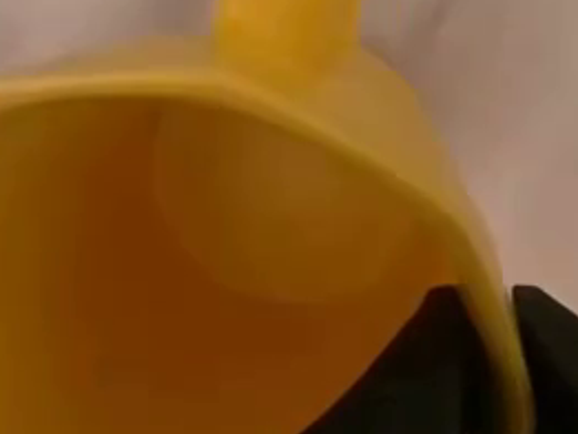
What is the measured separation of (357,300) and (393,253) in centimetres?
1.3

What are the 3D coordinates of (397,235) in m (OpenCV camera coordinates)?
(0.023, 0.004, 0.151)

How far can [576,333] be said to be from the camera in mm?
84

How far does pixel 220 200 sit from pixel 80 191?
33mm

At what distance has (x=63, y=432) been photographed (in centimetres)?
11.8

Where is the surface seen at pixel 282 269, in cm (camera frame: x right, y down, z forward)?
(-0.1, 1.1, 15.8)

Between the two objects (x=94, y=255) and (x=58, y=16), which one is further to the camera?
(x=58, y=16)

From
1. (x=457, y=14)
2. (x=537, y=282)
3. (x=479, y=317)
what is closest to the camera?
(x=479, y=317)

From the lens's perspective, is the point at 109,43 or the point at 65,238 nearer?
the point at 65,238

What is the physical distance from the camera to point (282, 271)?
158mm

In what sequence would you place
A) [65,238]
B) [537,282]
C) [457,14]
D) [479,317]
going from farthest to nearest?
[537,282] → [457,14] → [65,238] → [479,317]

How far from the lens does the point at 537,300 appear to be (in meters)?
0.10

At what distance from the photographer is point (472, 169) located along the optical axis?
0.549ft

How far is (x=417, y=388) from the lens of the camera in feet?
0.23

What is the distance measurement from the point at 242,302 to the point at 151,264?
2.2 centimetres

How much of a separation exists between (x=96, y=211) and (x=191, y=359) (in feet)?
0.11

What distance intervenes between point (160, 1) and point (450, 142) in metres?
0.07

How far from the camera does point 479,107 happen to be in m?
0.16

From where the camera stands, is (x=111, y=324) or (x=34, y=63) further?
(x=34, y=63)

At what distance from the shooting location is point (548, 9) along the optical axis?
0.502 ft

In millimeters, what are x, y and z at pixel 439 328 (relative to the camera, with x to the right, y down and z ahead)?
(19, 14, 87)

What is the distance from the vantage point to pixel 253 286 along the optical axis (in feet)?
0.53
